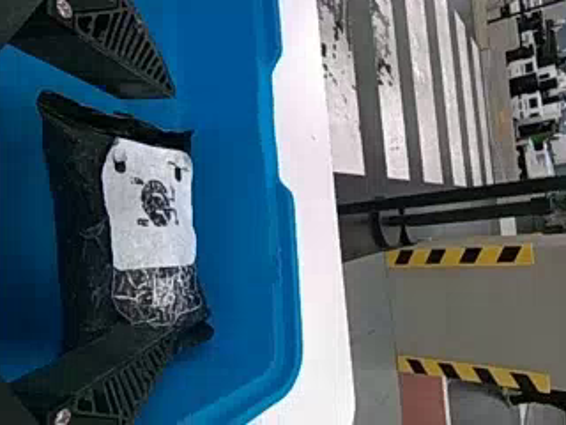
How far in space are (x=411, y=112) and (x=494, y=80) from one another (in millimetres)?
4146

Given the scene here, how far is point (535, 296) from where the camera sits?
5.769 ft

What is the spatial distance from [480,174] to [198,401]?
210.31 inches

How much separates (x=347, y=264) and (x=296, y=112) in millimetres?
1598

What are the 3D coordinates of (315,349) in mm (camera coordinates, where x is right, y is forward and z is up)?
(32, 369, -132)

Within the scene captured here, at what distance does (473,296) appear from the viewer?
1943mm

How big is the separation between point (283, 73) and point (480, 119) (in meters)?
5.566

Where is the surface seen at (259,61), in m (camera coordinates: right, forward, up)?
(-0.014, 0.239, 0.094)

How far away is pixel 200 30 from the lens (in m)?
0.255

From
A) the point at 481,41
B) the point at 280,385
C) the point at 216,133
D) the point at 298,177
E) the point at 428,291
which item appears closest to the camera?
the point at 280,385

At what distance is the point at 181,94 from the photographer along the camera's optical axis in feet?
0.848

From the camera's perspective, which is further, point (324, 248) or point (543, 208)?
point (543, 208)

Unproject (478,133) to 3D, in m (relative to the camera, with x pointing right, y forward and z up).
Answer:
(2.637, 4.946, 1.063)

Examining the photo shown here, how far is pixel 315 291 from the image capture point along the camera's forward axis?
0.379 metres

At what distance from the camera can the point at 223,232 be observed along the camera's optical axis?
0.243 m

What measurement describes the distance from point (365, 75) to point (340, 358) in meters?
2.189

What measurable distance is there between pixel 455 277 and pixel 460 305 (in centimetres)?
15.4

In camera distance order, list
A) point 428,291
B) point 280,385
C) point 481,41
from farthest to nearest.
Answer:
point 481,41 → point 428,291 → point 280,385

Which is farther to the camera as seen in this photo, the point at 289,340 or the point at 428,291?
the point at 428,291

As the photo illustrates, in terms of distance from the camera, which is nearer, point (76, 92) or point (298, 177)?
point (76, 92)

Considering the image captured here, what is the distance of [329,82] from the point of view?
1947 millimetres

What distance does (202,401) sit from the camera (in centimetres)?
18.8

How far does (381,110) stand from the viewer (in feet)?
8.030
